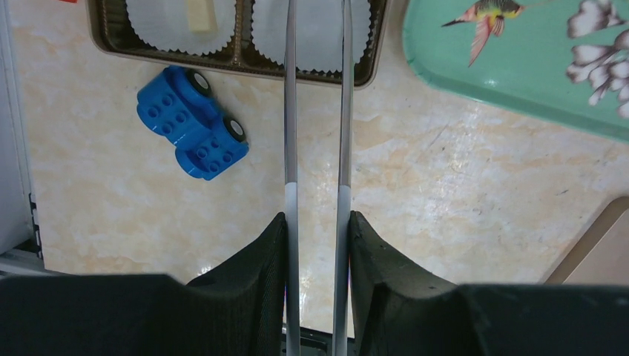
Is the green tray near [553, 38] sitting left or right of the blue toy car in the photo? right
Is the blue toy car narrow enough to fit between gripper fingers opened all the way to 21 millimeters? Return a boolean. false
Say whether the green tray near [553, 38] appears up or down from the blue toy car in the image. up
